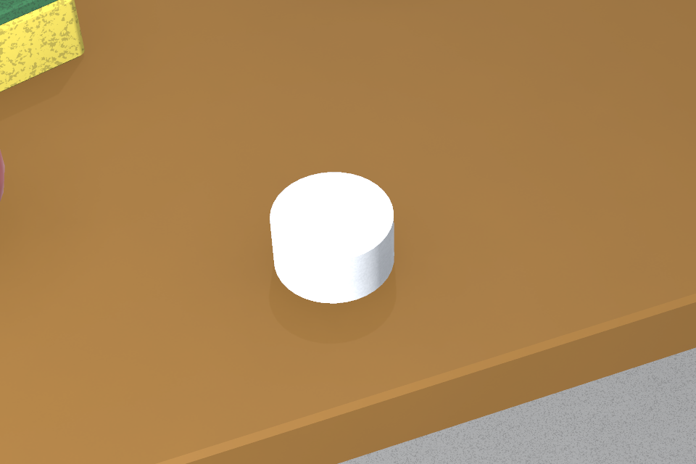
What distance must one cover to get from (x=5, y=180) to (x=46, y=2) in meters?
0.072

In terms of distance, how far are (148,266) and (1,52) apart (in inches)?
4.51

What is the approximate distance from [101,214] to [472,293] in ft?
0.449

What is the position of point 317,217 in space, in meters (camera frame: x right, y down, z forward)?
(-0.010, -0.005, 0.498)

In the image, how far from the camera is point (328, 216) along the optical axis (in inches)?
19.64

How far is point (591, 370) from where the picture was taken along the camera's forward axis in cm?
50.5

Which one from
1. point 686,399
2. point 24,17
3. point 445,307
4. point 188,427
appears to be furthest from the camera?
point 686,399

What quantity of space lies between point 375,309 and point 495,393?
0.049m

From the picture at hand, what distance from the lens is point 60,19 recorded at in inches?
22.62

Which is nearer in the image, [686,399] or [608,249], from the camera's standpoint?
[608,249]

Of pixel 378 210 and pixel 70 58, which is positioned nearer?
pixel 378 210

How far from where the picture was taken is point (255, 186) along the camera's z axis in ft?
1.772

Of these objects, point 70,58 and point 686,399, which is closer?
point 70,58

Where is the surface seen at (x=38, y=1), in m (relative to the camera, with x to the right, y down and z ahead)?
(-0.117, -0.087, 0.563)

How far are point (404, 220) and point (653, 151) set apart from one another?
0.098 m

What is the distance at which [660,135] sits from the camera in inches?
21.73

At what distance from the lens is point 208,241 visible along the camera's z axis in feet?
1.713

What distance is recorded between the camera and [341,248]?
489 mm

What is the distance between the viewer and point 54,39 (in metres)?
0.578

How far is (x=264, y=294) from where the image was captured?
50.4cm

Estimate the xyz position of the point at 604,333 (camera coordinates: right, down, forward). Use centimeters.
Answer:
(8.5, 3.3, 49.2)

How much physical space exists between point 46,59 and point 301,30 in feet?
0.335

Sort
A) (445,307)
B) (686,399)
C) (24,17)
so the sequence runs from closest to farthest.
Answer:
(445,307), (24,17), (686,399)
